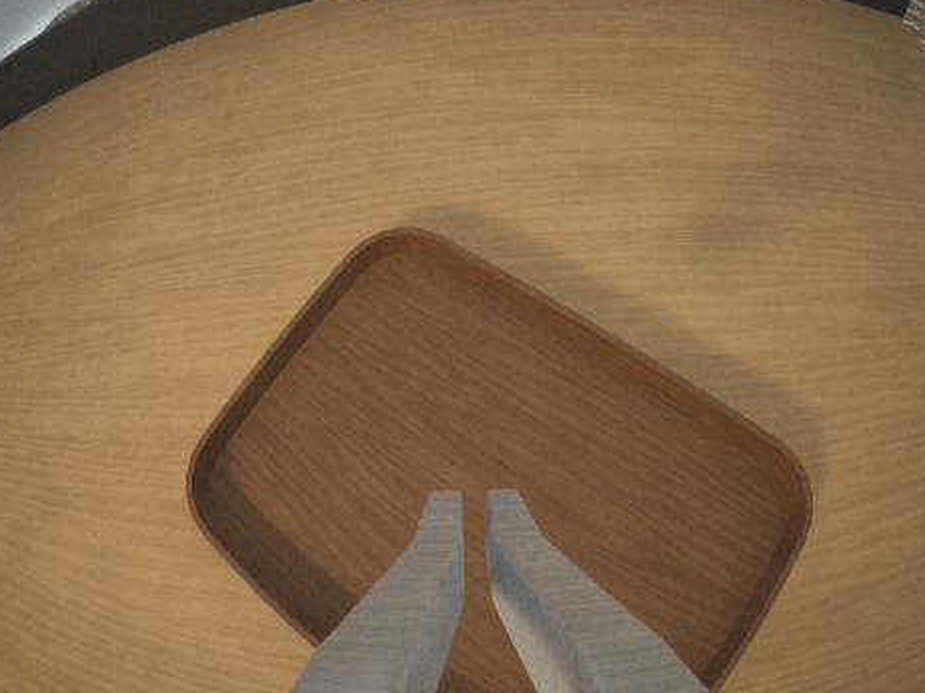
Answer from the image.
**How far left or right should I steer the arm to line up with the spot at pixel (817, 201)?**
Close to 0.245 metres to the right.

**Under 0.05 metres from my fingertips to the tray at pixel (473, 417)? Answer yes or no.**
no

**Along the hand's own axes, what displacement gets it to the spot at pixel (375, 45)?**
Looks like 0.079 metres to the left, 0.302 metres up and 0.269 metres forward.

**If we only count the gripper's forward direction, how far is the spot at pixel (817, 201) from the fingertips?**
The spot at pixel (817, 201) is 0.146 metres ahead.

**in gripper frame, up/down to the spot at pixel (817, 201)?**
Go 0.139 metres up.

